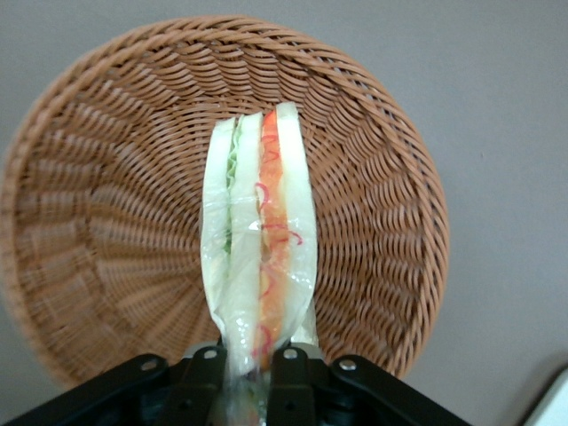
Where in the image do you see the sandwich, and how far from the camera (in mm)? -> (259, 267), 141 mm
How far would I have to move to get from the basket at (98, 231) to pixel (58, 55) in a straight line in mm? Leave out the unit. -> 133
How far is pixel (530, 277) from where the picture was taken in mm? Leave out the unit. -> 277
